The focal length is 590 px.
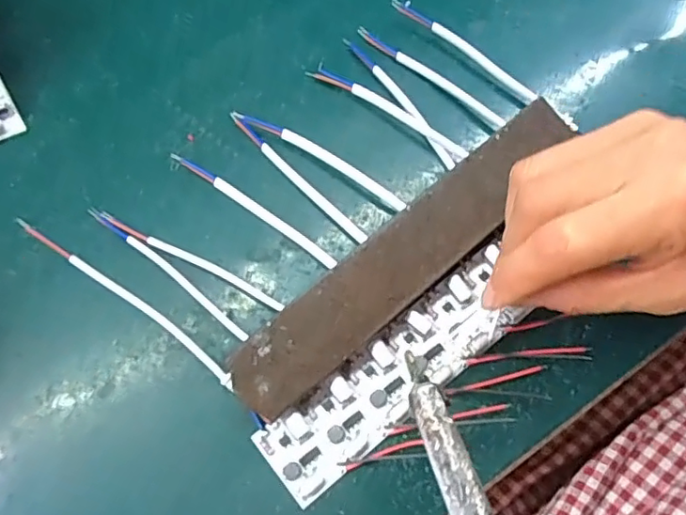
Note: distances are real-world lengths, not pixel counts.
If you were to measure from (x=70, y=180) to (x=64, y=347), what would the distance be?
86mm

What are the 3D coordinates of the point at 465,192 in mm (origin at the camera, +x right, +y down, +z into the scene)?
(58, -31, 276)

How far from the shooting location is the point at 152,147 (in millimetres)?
309

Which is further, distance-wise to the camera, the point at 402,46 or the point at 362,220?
the point at 402,46

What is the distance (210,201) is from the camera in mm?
298

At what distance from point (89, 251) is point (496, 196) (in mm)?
198

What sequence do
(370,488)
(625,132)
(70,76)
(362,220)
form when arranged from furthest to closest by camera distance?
1. (70,76)
2. (362,220)
3. (370,488)
4. (625,132)

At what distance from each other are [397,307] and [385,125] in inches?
4.10

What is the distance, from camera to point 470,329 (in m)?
0.276

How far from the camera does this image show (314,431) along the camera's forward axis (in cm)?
26.2

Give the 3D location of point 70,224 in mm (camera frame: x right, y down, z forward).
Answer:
(-135, -17, 290)

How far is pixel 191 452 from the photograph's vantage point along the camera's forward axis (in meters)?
0.260

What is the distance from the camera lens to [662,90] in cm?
32.7

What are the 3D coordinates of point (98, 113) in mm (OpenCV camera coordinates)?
(-133, -78, 318)

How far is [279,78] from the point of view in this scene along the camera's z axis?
1.068ft

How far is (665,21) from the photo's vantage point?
340 mm

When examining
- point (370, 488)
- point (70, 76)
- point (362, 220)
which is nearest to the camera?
point (370, 488)

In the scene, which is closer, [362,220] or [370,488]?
[370,488]

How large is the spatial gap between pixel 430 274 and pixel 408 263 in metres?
0.012

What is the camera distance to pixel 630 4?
343 millimetres

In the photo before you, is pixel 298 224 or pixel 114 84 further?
pixel 114 84

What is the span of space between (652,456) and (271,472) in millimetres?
221

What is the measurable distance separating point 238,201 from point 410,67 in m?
0.122
